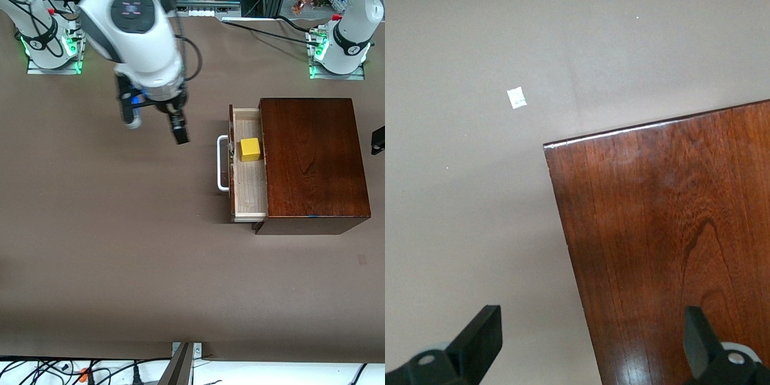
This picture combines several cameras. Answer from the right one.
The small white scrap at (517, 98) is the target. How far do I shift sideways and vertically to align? Go 14.5 cm to the left and 19.0 cm up.
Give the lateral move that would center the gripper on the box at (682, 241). It's 8.7 cm to the right.
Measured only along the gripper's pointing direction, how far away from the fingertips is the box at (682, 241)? The box at (682, 241): 18.4 cm.
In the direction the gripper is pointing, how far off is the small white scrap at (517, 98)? Around 35.3 cm forward.
